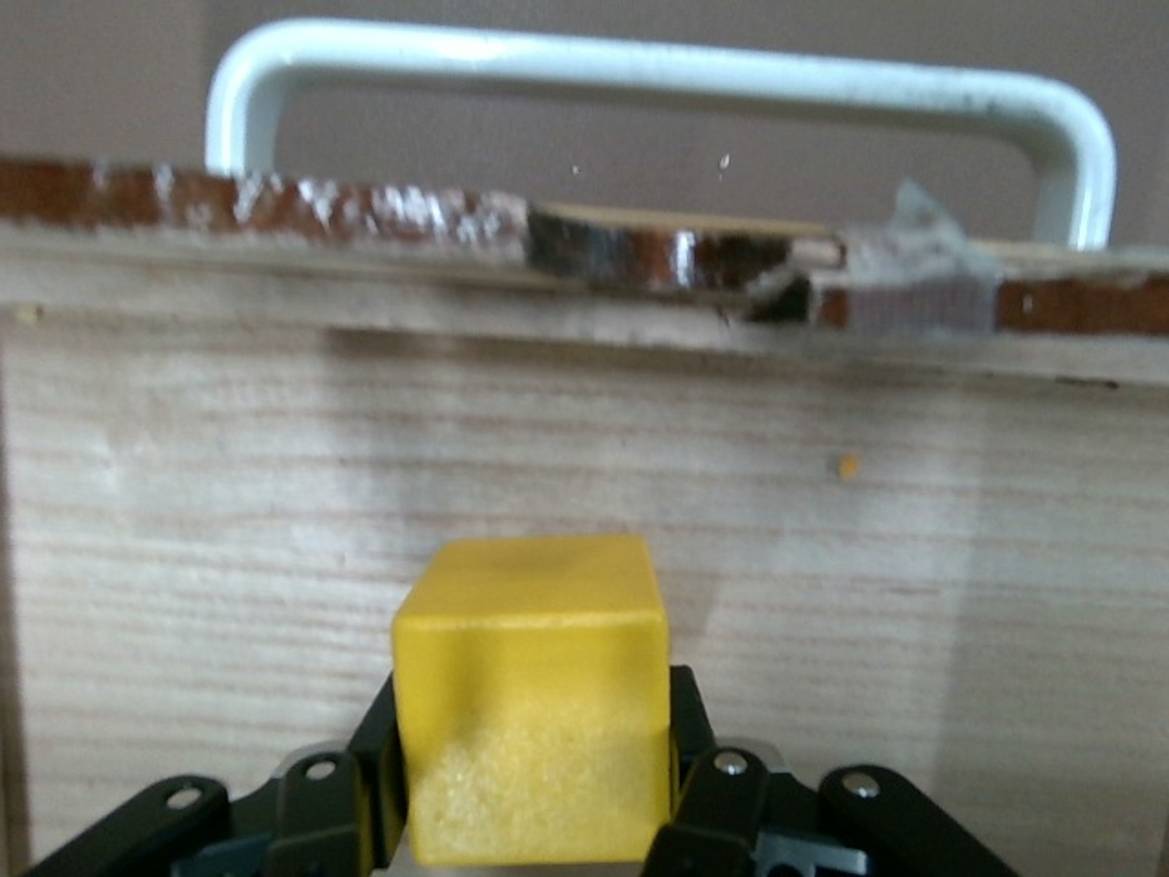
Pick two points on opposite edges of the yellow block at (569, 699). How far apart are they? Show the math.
Actual size ~ 5.0 cm
Opposite edges: (396, 708), (671, 695)
Apparent size = sqrt((671 - 396)**2 + (708 - 695)**2) = 275 px
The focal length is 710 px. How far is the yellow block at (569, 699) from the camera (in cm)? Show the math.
Depth = focal length * actual size / apparent size = 710 * 5.0 / 275 = 12.9 cm
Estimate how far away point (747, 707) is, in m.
0.182
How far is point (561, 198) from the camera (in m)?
0.260
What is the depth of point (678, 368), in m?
0.166
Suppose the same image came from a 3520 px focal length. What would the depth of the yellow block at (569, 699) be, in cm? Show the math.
Depth = focal length * actual size / apparent size = 3520 * 5.0 / 275 = 64.0 cm
